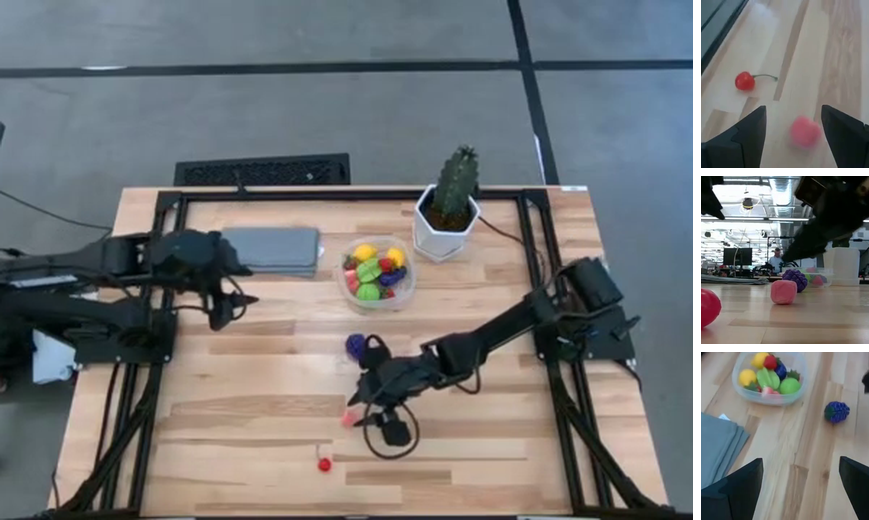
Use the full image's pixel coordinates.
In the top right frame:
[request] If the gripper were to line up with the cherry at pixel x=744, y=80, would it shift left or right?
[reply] left
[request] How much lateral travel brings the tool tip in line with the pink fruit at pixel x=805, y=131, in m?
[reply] right 0.012 meters
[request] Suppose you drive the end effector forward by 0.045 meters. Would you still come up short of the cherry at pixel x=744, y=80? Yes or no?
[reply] yes
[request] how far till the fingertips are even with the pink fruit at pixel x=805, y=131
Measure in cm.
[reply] 1.4 centimeters
